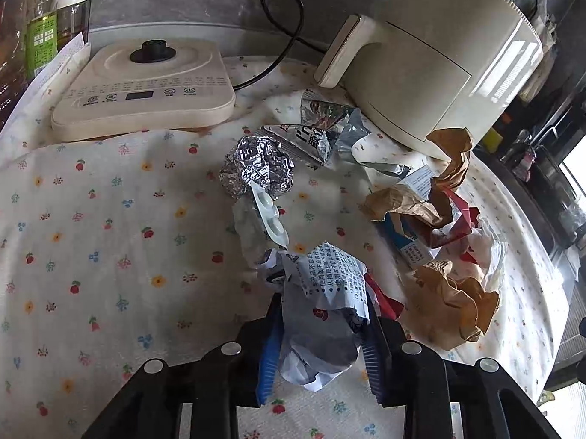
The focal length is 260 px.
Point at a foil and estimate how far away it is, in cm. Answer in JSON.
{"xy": [258, 159], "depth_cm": 15.3}
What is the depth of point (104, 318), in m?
0.093
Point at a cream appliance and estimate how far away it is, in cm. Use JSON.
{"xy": [448, 49], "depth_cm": 20.8}
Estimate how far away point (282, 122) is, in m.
0.240
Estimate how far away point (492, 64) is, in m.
0.208
